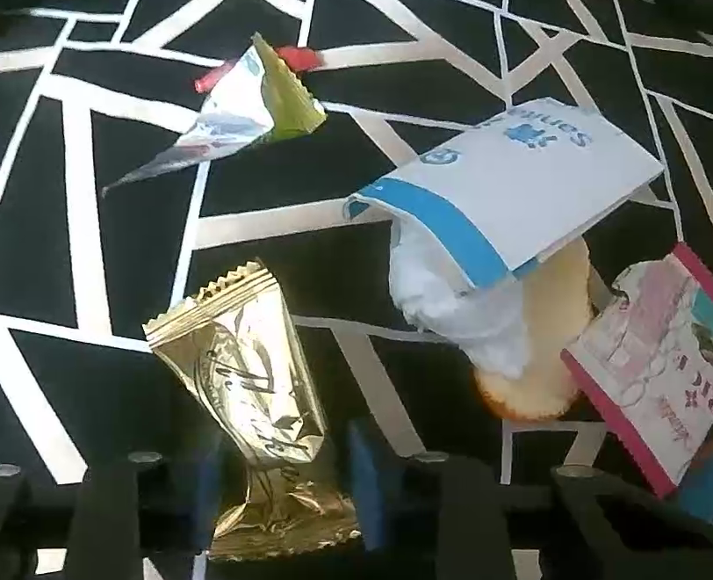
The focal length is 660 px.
Distance of the crinkled gold foil sachet near (x=248, y=366) from the lens?
A) 0.034 metres B) 0.016 metres C) 0.072 metres D) 0.154 metres
=> D
Distance of the pink printed snack packet near (x=661, y=370) from the lens?
A) 0.191 metres B) 0.089 metres C) 0.042 metres D) 0.410 metres
=> A
Distance of the spot at (x=623, y=216) from the lens?
A) 0.239 metres B) 0.477 metres
=> A
Distance of the spot at (x=32, y=420) from the lens?
A) 0.106 metres B) 0.165 metres C) 0.068 metres D) 0.043 metres
=> B
Distance of the spot at (x=43, y=316) from the lens?
A) 0.259 metres B) 0.551 metres C) 0.378 metres D) 0.178 metres
=> D
